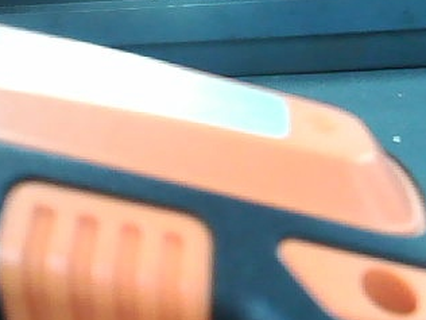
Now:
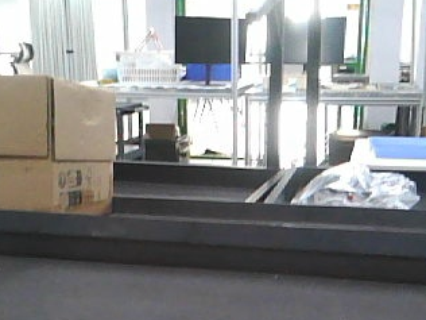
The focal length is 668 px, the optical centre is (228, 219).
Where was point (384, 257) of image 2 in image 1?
[326, 37]
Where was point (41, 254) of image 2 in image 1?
out of view
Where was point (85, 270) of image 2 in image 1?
out of view
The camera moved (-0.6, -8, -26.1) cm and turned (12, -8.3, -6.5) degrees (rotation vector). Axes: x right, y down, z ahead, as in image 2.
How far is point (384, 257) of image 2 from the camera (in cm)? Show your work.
In image 1: (326, 37)
Lens distortion: small
Corrected for the turn = (326, 37) rotated by (-12, 8.3, 6.5) degrees = (435, 195)
Shift in y = 195 - 257 = -62 px
Pixels from centre = 195 - 219 = -24 px
Depth = (focal length · move down - pixels from centre · move ahead) / shift = (668 · (-8) - (-24) · (-26.1)) / (-62) = (-5344 - 626.4) / (-62) = -5970.4 / (-62) = 96.3 cm
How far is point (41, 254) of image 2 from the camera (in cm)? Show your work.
In image 1: out of view, so can't triangulate
Estimated depth ≈ 111.0 cm
